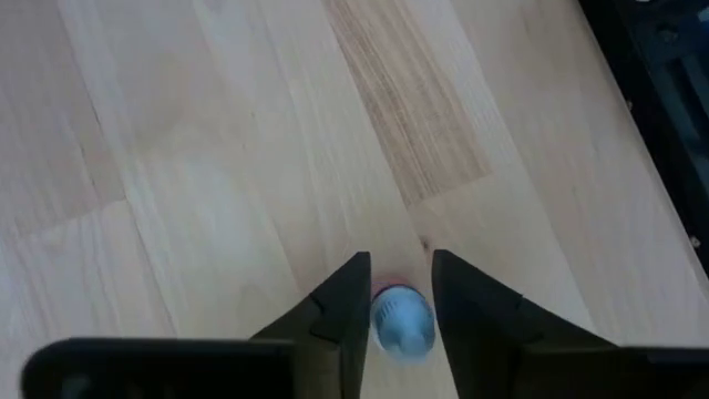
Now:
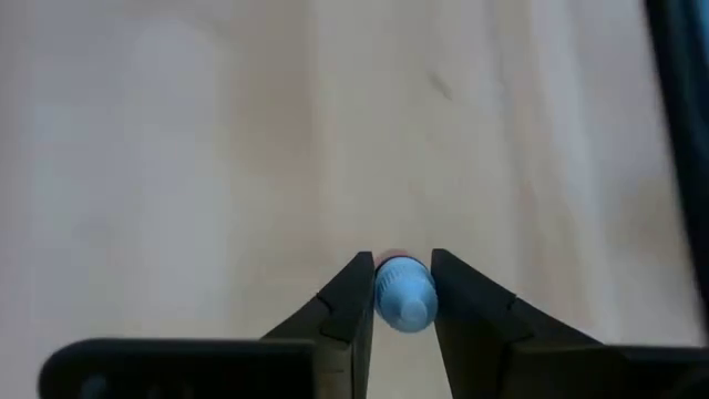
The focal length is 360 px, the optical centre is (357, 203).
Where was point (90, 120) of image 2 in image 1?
out of view
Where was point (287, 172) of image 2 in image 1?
[44, 98]
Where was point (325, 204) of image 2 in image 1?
[102, 123]
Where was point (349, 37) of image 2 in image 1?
out of view
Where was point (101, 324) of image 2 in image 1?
out of view
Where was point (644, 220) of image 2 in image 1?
[526, 19]
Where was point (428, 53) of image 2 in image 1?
out of view
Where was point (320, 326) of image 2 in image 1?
on the gripper
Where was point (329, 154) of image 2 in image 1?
[92, 61]
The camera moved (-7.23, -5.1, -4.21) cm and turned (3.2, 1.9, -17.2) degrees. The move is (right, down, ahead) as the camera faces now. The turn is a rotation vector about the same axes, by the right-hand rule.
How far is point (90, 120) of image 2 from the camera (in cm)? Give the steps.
In image 1: out of view, so can't triangulate
Depth by eye ≈ 17.1 cm
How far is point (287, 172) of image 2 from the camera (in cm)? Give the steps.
In image 1: (44, 98)
Lens distortion: small
Corrected for the turn = (44, 98) rotated by (-3.2, -1.9, 17.2) degrees = (73, 27)
Parallax in x = 73 - 287 = -214 px
Pixels from centre = 73 - 357 = -284 px
Depth = (focal length * move right - pixels from centre * move ahead) / parallax = (360 * (-7.23) - (-284) * (-4.21)) / (-214) = (-2602.8 - 1195.64) / (-214) = -3798.44 / (-214) = 17.7 cm
